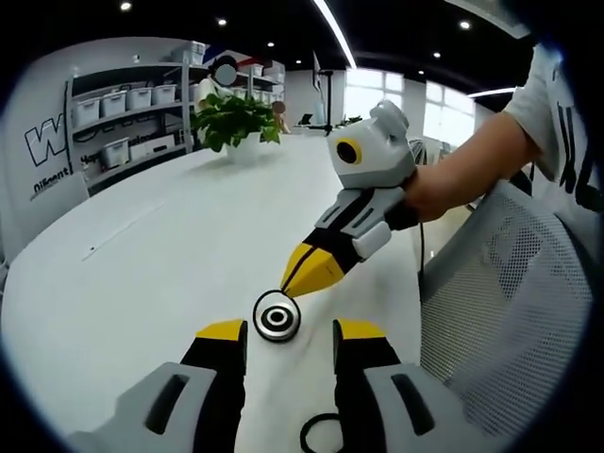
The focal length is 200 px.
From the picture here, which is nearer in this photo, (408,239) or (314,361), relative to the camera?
(314,361)

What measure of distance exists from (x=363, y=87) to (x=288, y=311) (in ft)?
18.70

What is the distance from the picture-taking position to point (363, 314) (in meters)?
0.20

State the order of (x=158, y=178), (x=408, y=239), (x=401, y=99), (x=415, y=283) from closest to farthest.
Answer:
(x=415, y=283), (x=408, y=239), (x=158, y=178), (x=401, y=99)

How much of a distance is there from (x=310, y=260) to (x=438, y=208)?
158 millimetres

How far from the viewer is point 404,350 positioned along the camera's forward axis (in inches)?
6.27

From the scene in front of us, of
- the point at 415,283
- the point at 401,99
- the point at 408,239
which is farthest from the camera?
the point at 401,99

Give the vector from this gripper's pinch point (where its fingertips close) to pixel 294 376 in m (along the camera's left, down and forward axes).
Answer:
(0.007, 0.072, 0.029)

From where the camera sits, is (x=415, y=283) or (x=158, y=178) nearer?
(x=415, y=283)

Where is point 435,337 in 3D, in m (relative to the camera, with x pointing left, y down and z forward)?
(-0.166, 0.130, 0.173)

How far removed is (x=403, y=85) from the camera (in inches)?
142.58

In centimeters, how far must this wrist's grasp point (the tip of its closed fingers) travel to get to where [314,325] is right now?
8.9

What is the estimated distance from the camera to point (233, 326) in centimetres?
9.4

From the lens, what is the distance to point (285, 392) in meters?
0.13

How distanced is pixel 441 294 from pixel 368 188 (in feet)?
0.60

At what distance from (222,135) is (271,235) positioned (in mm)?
558

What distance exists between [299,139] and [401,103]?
14.421ft

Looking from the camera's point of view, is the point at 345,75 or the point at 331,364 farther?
the point at 345,75

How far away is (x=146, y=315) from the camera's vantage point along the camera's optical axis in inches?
6.88

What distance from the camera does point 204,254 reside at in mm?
282

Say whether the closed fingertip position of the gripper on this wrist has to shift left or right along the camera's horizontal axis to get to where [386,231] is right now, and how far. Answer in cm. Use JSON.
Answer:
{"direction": "right", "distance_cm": 6.7}

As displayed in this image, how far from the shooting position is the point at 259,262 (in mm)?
274

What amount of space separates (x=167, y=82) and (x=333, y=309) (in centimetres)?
323.4

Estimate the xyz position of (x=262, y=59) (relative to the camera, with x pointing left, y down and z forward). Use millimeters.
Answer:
(766, -3669, 3100)

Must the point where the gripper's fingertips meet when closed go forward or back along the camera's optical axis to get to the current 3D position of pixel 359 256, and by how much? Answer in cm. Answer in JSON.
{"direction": "forward", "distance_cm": 4.2}

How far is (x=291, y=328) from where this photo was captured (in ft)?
0.56

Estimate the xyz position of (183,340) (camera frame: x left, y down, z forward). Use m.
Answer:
(0.121, 0.116, 0.161)
